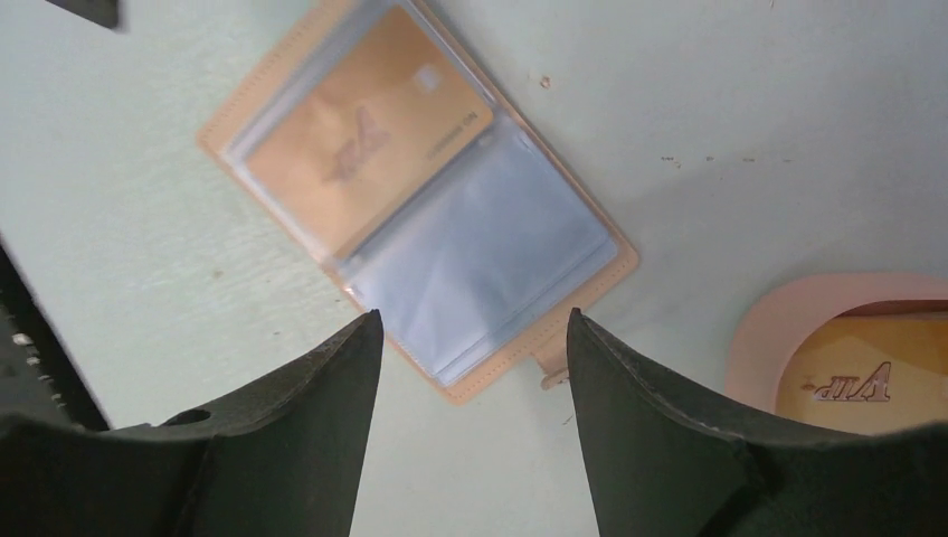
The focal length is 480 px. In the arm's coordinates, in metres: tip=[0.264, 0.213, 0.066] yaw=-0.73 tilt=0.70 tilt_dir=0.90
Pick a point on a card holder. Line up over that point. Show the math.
Card holder: at (367, 133)
Going straight down, the gripper lands at: (480, 284)
Gap right in the image ≈ -0.043 m
Gap up in the image ≈ 0.060 m
Image right, in the arm's axes = (cos(yaw), sin(yaw)) = (cos(-0.73), sin(-0.73)) = (0.745, -0.667)
Image up, in the arm's axes = (-sin(yaw), cos(yaw)) = (0.667, 0.745)
Move = gap right · image right + gap up · image up = -0.043 · (0.745, -0.667) + 0.060 · (0.667, 0.745) = (0.008, 0.073) m
New position = tip + move = (0.264, 0.213) + (0.008, 0.073) = (0.272, 0.286) m
Length of the move = √(0.008² + 0.073²) = 0.073 m
Already lined up (within 0.02 m)? 0.073 ≥ 0.02, so no
